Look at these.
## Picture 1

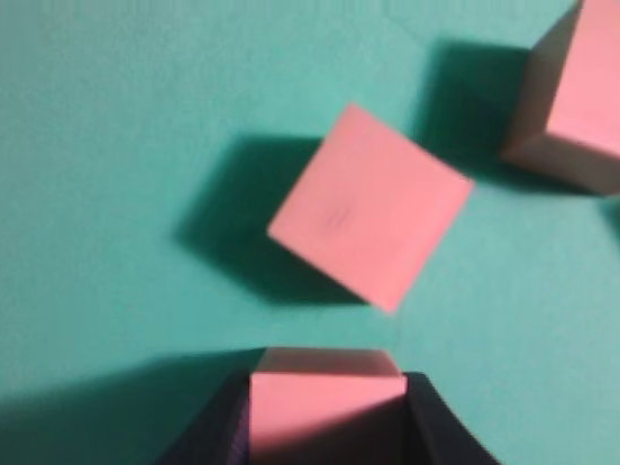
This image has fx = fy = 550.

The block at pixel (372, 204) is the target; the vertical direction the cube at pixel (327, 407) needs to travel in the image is up.
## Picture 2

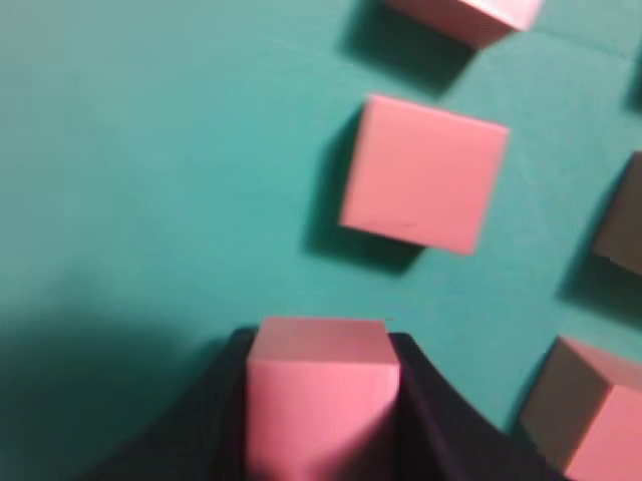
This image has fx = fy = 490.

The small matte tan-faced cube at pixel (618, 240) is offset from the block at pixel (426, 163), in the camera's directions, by 5.8 cm right, 2.0 cm down and 2.1 cm forward.
